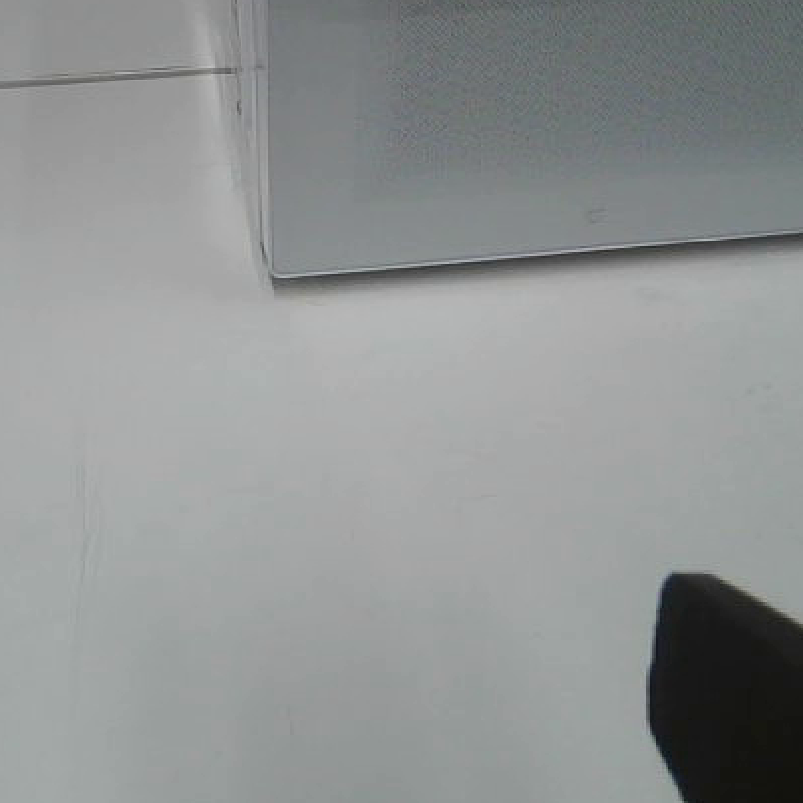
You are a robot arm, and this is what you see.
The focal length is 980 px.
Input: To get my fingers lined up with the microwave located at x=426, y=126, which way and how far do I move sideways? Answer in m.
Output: right 0.079 m
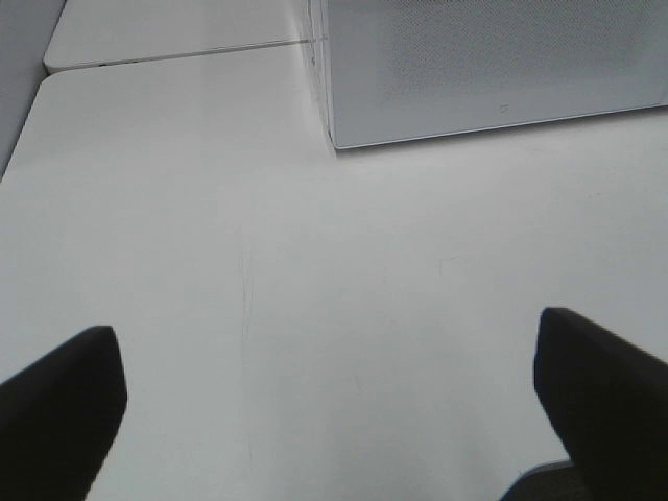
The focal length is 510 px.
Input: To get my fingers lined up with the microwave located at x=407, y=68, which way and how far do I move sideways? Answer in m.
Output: right 0.072 m
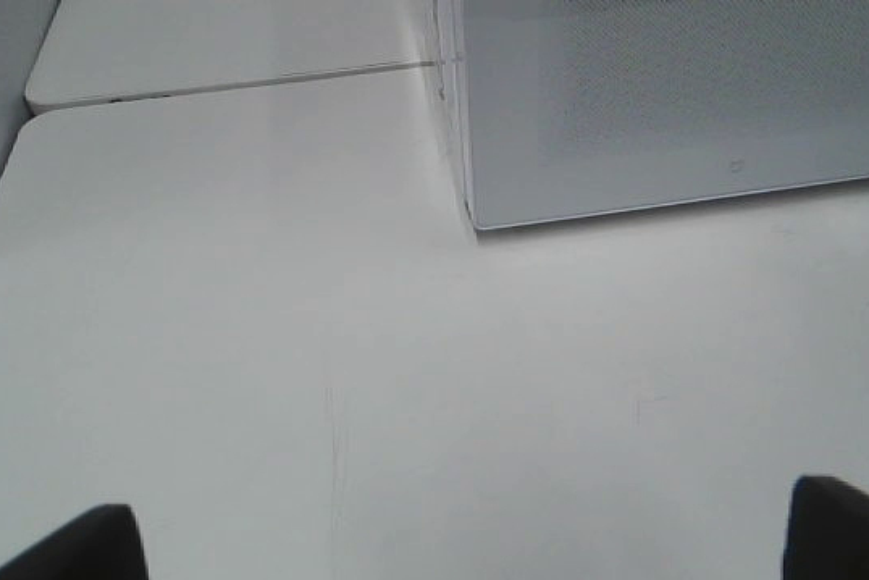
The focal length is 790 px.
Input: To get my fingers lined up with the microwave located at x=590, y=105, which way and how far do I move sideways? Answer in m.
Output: right 0.074 m
